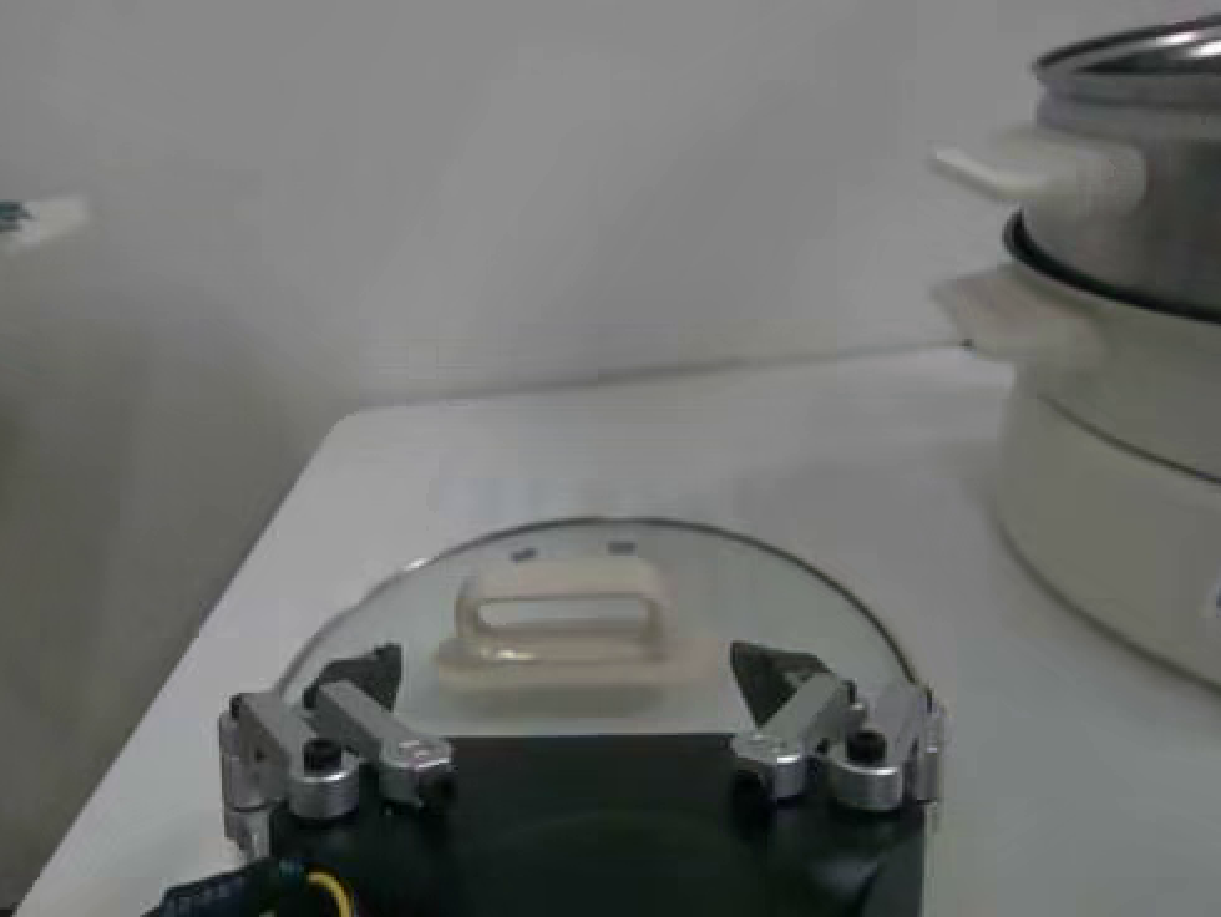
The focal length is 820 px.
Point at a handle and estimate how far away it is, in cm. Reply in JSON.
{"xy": [1047, 170], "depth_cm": 27.9}
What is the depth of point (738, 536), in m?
0.439
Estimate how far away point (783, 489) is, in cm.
48.3
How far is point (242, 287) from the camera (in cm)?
65.1
